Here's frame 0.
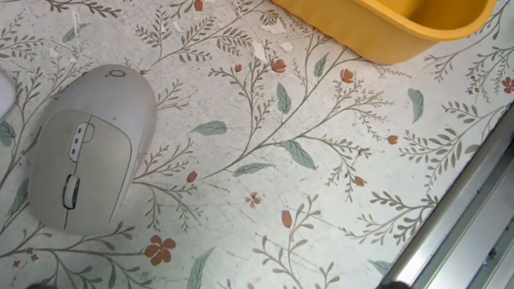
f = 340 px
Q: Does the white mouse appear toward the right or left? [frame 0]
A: left
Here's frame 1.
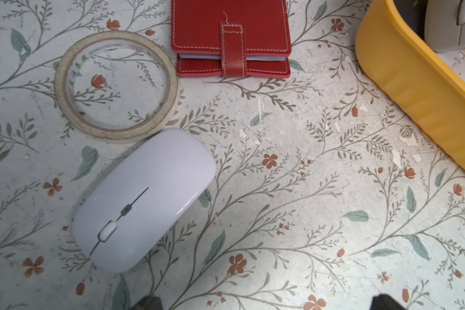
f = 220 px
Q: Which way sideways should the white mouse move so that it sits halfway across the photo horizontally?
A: right
